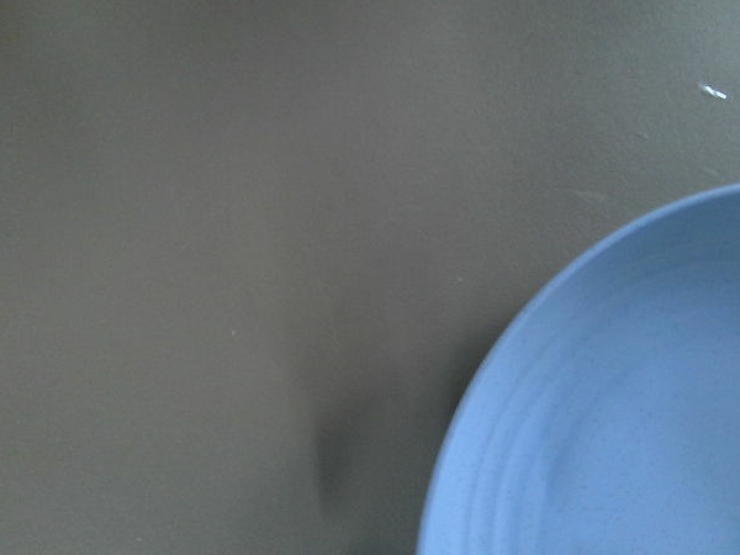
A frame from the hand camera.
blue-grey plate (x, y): <617, 415>
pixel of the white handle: No white handle in view
